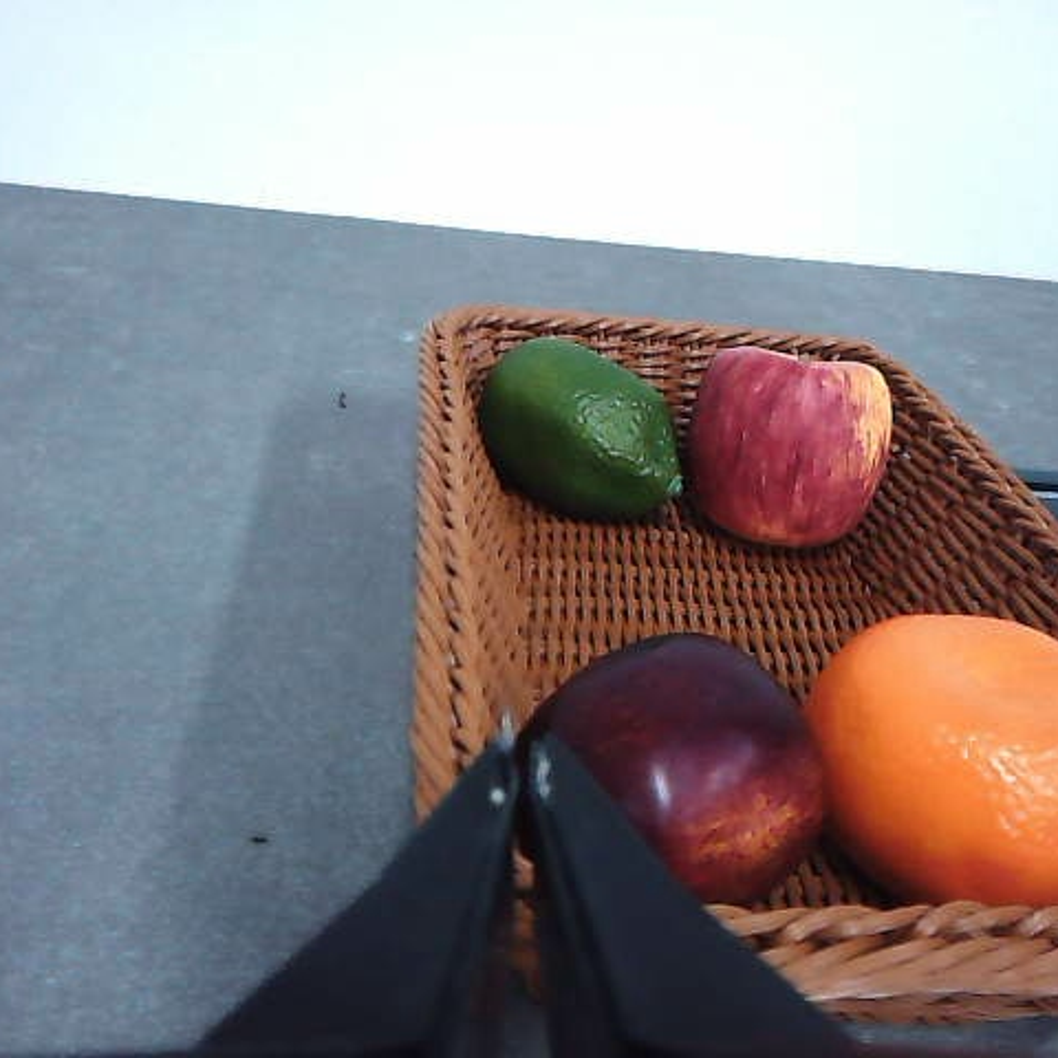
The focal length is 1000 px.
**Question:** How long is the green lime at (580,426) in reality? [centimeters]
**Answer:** 8.2

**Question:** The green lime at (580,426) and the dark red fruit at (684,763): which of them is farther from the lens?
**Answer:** green lime

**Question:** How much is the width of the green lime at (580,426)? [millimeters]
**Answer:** 58

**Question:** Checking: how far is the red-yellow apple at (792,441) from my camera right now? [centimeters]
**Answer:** 33.5

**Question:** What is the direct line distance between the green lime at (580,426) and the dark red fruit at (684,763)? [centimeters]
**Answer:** 17.1

